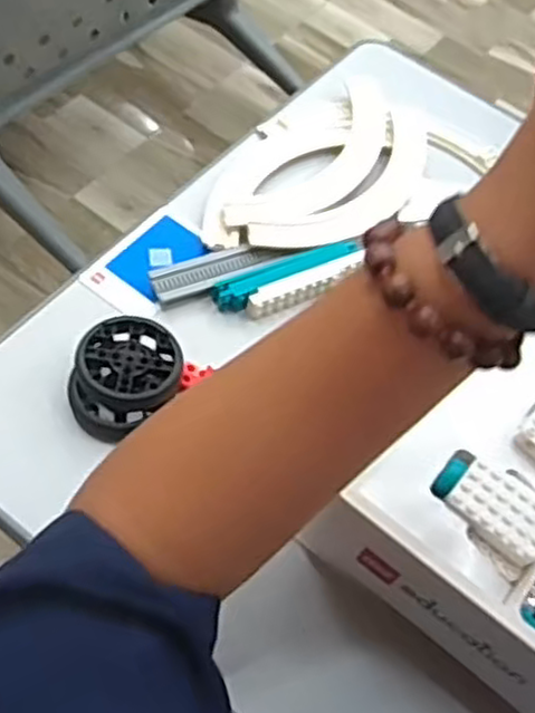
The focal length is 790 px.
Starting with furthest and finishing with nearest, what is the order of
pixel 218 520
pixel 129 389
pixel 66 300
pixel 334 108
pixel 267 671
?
pixel 334 108
pixel 66 300
pixel 129 389
pixel 267 671
pixel 218 520

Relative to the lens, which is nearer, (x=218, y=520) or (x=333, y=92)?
(x=218, y=520)

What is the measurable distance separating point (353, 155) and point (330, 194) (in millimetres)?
51

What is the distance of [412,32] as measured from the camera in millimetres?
1760

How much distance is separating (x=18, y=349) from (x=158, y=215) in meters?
0.138

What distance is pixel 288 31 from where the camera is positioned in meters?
1.689

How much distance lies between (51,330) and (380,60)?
363mm

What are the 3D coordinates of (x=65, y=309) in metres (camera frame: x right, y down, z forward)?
(-0.125, -0.029, 0.480)

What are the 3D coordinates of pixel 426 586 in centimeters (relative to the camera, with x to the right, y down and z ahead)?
(7.0, 10.3, 35.4)

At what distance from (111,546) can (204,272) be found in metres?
0.251

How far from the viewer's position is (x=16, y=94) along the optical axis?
4.569 ft

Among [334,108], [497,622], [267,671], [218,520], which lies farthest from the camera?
[334,108]

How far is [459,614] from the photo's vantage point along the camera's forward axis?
350 millimetres

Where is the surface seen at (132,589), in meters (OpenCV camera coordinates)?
(-0.047, 0.081, 0.269)

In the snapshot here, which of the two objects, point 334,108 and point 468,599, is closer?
point 468,599

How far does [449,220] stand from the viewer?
0.244 metres

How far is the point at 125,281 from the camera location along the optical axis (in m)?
0.499

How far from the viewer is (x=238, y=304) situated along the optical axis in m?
0.495

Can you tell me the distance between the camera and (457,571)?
0.349 metres

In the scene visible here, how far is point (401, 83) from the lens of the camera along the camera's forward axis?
24.72 inches

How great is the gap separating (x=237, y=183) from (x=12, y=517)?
0.268 m

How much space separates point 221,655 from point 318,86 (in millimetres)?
434
